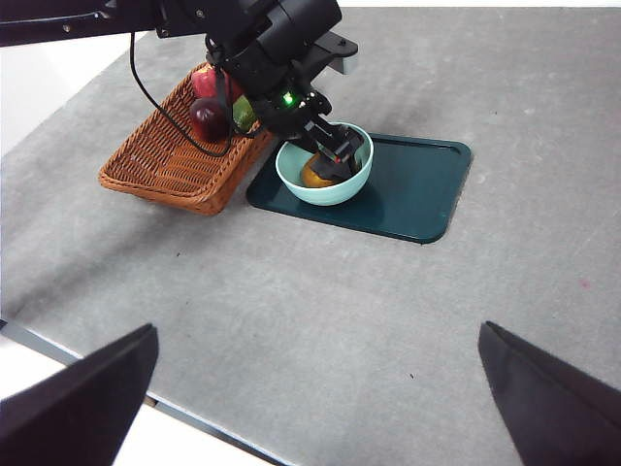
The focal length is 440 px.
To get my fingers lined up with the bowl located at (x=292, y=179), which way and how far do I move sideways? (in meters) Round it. Left: 0.03 m
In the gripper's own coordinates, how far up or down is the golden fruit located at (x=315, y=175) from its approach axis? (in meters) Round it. Down: 0.06 m
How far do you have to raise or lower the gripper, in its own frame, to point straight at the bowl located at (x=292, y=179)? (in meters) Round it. Down: 0.06 m
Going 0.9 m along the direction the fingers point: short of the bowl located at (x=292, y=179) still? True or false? False
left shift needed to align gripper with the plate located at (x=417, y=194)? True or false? False
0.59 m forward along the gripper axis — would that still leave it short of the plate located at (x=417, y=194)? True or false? False
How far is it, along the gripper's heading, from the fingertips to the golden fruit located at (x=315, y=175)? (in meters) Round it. 0.42 m
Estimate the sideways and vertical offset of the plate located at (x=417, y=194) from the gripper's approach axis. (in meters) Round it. Right: 0.12 m, down: 0.08 m
